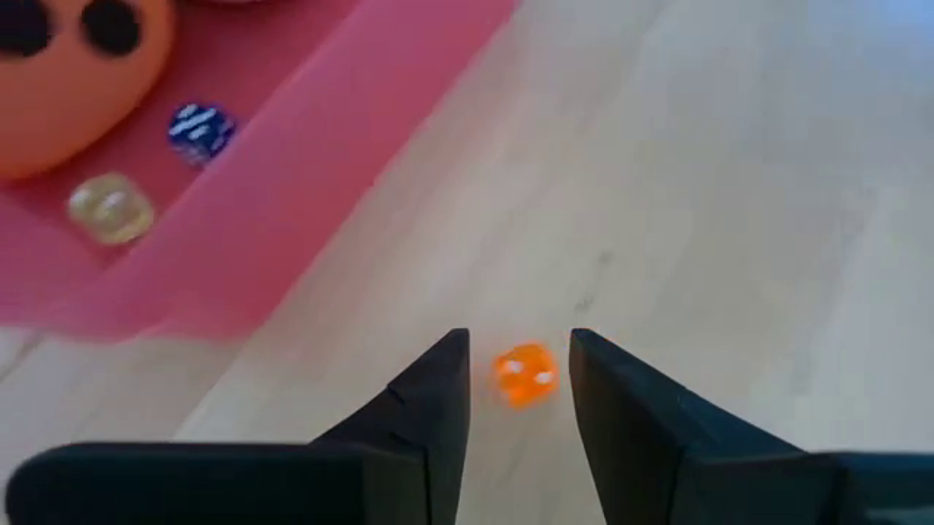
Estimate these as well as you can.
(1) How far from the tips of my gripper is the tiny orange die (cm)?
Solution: 3 cm
